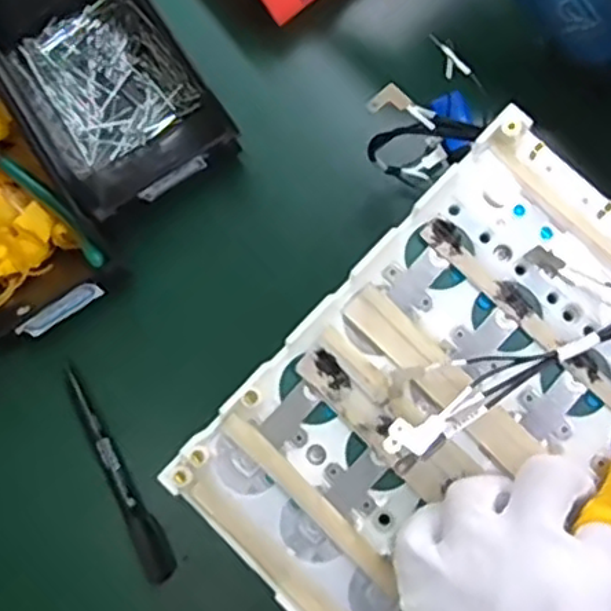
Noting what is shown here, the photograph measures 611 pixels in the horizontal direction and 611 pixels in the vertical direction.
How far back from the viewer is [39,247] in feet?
1.73

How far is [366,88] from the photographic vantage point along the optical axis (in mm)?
544

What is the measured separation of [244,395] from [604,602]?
17.0cm

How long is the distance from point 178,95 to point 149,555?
0.994ft

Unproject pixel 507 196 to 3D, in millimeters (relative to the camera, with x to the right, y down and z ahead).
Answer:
(97, -52, 366)

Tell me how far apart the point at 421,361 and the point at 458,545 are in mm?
86

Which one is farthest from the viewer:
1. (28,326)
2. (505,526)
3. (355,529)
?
(28,326)

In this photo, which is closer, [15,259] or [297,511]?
[297,511]

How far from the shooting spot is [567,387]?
1.157 ft

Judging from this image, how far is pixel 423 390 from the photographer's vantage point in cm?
36.0

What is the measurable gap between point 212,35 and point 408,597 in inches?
15.99

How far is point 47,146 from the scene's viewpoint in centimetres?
47.6

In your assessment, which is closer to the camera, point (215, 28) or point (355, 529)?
point (355, 529)

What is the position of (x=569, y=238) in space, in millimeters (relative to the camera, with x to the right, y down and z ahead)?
(125, -31, 360)

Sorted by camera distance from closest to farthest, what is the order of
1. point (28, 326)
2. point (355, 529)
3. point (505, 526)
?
point (505, 526), point (355, 529), point (28, 326)

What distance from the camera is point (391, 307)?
365 millimetres

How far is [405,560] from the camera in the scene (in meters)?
0.32

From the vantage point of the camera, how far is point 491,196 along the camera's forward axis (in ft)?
1.21

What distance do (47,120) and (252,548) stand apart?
34.1cm

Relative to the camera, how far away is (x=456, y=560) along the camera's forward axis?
0.30 meters

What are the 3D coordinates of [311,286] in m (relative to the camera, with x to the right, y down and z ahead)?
(0.005, -0.014, 0.575)

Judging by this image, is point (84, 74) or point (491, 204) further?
point (84, 74)

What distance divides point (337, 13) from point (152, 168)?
17.6 cm
